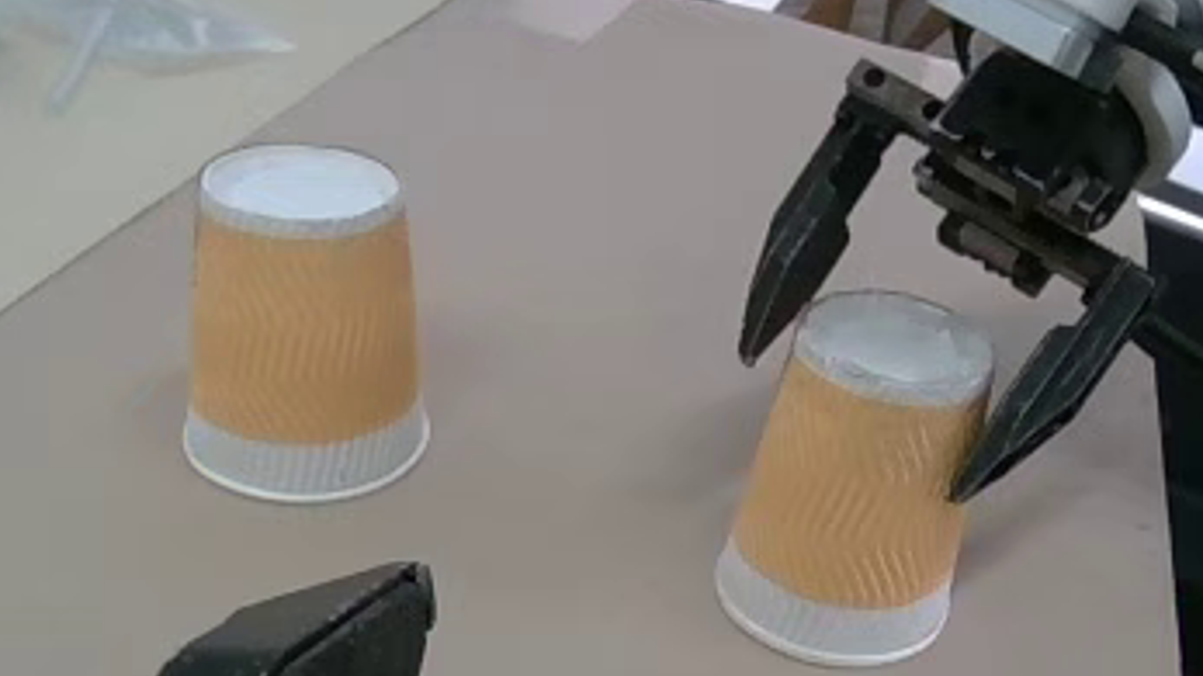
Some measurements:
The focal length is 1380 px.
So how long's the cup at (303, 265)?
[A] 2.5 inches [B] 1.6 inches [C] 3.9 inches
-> [C]
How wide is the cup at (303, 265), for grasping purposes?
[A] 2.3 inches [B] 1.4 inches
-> [A]
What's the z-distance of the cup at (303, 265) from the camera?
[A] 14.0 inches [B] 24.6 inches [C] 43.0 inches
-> [A]
